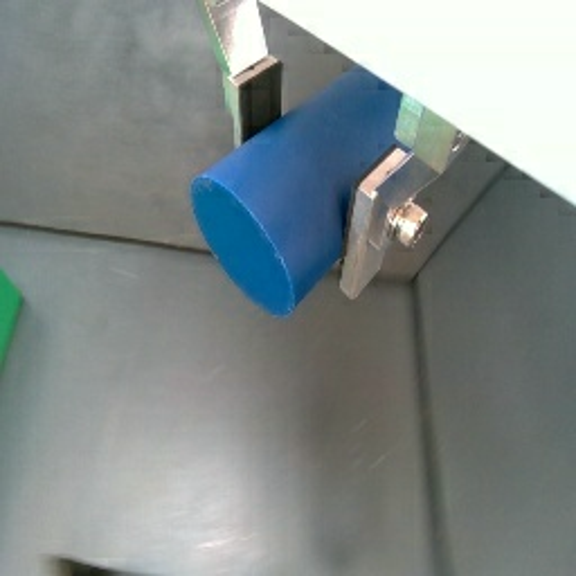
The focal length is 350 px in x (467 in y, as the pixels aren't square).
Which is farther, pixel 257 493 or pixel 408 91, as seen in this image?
pixel 257 493

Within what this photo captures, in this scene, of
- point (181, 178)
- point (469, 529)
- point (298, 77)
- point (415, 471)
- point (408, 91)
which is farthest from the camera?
point (181, 178)

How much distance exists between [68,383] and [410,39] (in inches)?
12.33

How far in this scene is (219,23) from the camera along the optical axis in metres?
0.129

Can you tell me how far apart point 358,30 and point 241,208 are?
53 millimetres

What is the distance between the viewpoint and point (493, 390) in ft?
0.816

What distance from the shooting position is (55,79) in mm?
327

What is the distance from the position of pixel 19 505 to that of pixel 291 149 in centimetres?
27.3

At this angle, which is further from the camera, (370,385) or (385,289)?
(385,289)

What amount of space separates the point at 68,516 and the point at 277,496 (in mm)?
148

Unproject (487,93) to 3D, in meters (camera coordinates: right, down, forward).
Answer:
(0.038, -0.027, 0.064)

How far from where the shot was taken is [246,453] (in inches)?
10.58

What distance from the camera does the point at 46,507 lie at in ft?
0.815

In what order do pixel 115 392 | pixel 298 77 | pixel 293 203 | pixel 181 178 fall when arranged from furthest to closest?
pixel 181 178 → pixel 298 77 → pixel 115 392 → pixel 293 203

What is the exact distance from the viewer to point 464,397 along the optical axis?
26.1cm

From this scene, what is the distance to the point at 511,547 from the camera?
8.28 inches

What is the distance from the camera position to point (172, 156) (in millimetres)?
331

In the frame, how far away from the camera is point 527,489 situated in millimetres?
215

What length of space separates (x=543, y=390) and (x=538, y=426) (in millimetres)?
18

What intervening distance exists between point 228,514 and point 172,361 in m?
0.106

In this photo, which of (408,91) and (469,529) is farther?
(469,529)

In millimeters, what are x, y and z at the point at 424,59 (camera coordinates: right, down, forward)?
(29, -35, 70)

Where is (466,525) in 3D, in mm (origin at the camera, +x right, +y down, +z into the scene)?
(123, 116, 230)
